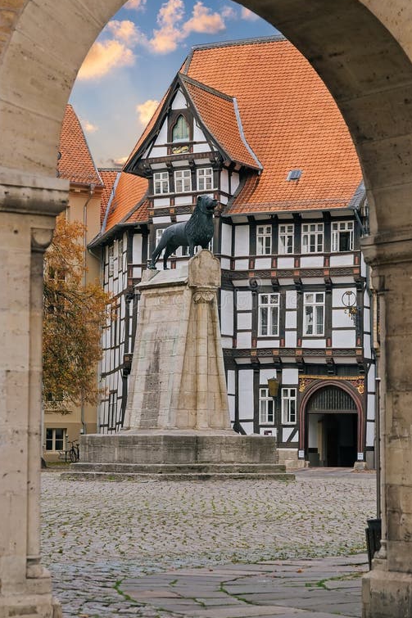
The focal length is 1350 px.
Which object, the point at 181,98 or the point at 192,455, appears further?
the point at 181,98

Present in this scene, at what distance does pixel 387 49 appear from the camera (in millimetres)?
8386

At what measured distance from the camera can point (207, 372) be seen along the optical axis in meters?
28.7

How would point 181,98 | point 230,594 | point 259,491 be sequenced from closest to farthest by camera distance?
point 230,594 < point 259,491 < point 181,98

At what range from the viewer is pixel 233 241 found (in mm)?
46625

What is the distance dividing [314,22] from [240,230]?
38.0 m

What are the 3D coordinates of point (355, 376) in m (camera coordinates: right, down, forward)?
(4.90, 2.24, 44.40)

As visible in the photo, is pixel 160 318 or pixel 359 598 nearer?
pixel 359 598

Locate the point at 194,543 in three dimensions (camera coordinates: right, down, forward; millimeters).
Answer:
(-121, 2487, 14315)

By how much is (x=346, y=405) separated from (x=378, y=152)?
3697 centimetres

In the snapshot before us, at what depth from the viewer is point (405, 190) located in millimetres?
8778

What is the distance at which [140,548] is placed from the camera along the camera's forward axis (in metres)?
13.7

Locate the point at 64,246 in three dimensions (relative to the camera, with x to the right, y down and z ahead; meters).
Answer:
(-4.34, -1.91, 41.39)

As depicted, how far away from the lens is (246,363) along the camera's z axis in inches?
1801

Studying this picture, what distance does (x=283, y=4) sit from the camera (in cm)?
845

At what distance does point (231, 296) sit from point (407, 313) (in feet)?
123

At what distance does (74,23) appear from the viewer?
6.92m

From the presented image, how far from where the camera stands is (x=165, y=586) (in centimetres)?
1049

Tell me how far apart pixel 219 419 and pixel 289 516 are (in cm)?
1064

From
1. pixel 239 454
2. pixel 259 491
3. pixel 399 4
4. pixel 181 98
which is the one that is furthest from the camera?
pixel 181 98

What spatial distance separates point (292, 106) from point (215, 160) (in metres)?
5.82

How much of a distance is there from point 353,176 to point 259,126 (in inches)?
221

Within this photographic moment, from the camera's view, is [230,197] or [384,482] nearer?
[384,482]
